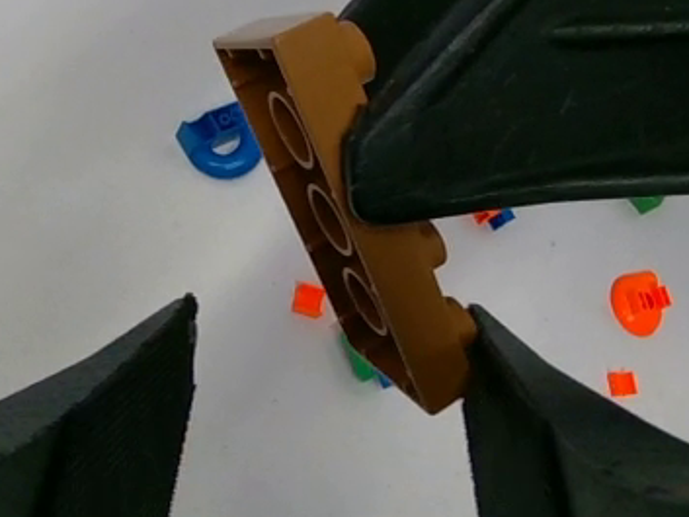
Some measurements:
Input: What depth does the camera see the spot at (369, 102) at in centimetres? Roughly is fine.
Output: 10 centimeters or so.
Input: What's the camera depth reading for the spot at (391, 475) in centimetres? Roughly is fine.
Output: About 43 centimeters.
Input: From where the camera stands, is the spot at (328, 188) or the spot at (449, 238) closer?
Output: It looks like the spot at (328, 188) is nearer.
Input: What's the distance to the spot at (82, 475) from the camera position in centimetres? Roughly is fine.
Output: 9 centimeters.
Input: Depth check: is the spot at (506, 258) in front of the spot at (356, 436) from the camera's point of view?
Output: no
